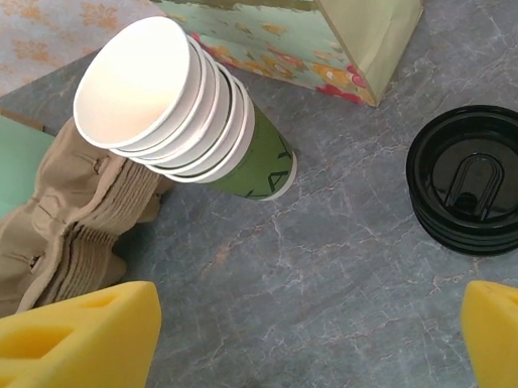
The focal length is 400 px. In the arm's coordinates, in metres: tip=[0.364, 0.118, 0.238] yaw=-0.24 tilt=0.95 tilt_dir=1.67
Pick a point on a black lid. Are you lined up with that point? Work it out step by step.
Black lid: pixel (484, 168)
Where the gripper would land if lowered straight down: (442, 316)
Error right in the image ≈ 0.045 m
Error up in the image ≈ 0.089 m
Image right, in the arm's axes = (cos(yaw), sin(yaw)) = (cos(-0.24), sin(-0.24)) = (0.971, -0.238)
Image up, in the arm's axes = (-sin(yaw), cos(yaw)) = (0.238, 0.971)
Move = error right × image right + error up × image up = 0.045 × (0.971, -0.238) + 0.089 × (0.238, 0.971) = (0.065, 0.076) m
Target = tip + move = (0.364, 0.118) + (0.065, 0.076) = (0.429, 0.194) m
Length of the move = √(0.065² + 0.076²) = 0.100 m
Lined up (within 0.02 m)? 0.100 ≥ 0.02, so no
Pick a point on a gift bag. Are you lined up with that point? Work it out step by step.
Gift bag: pixel (305, 0)
Where the gripper would land if lowered straight down: (442, 316)
Error right in the image ≈ -0.034 m
Error up in the image ≈ 0.173 m
Image right, in the arm's axes = (cos(yaw), sin(yaw)) = (cos(-0.24), sin(-0.24)) = (0.971, -0.238)
Image up, in the arm's axes = (-sin(yaw), cos(yaw)) = (0.238, 0.971)
Move = error right × image right + error up × image up = -0.034 × (0.971, -0.238) + 0.173 × (0.238, 0.971) = (0.008, 0.176) m
Target = tip + move = (0.364, 0.118) + (0.008, 0.176) = (0.372, 0.294) m
Length of the move = √(0.008² + 0.176²) = 0.176 m
Lined up (within 0.02 m)? 0.176 ≥ 0.02, so no
